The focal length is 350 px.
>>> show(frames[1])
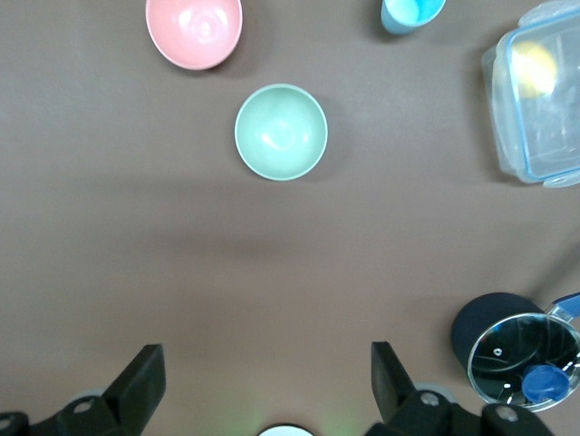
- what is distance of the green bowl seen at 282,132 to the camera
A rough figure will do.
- 55 centimeters
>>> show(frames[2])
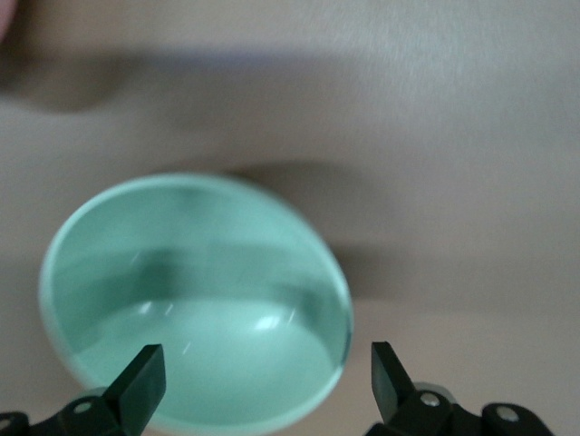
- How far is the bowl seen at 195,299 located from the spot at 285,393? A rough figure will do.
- 7 centimeters
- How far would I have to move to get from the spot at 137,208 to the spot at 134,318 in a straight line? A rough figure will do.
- 7 centimeters
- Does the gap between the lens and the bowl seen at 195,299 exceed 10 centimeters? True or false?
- True
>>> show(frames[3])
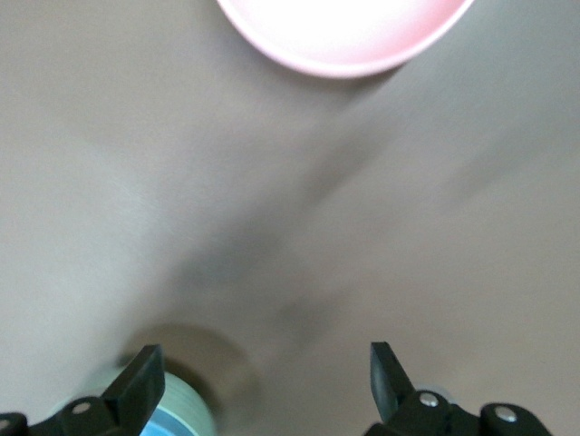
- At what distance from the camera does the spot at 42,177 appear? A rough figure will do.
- 26 centimeters
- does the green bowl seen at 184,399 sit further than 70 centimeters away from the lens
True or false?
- False
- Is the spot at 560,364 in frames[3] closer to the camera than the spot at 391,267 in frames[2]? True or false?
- False
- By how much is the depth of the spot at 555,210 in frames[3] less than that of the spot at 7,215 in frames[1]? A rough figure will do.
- 39 centimeters
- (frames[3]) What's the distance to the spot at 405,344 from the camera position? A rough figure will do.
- 28 centimeters
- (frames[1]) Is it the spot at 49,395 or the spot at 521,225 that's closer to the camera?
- The spot at 521,225
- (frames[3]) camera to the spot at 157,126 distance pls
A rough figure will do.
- 24 centimeters
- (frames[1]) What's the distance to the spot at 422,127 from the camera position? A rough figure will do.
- 54 centimeters
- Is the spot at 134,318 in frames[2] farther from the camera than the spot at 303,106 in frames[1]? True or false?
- False
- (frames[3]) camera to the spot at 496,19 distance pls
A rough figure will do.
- 20 centimeters
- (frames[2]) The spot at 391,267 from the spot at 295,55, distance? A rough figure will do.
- 12 centimeters
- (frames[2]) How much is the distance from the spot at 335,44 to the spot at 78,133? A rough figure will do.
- 14 centimeters
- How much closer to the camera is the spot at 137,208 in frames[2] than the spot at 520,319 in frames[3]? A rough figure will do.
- 10 centimeters
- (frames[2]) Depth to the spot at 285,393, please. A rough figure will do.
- 18 centimeters
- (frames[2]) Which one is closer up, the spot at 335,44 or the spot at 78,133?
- The spot at 335,44
